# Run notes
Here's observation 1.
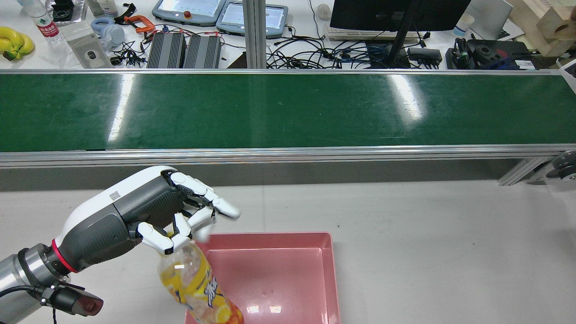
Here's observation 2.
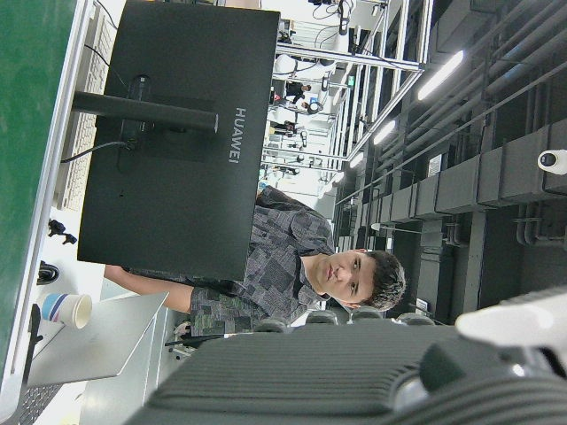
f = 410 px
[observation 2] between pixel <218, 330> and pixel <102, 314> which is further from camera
pixel <218, 330>

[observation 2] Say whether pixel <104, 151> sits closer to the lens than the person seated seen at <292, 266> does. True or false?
true

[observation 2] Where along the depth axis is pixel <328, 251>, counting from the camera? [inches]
48.8

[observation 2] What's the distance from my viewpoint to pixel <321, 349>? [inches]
4.1

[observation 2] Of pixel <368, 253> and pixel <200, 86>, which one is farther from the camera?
pixel <368, 253>

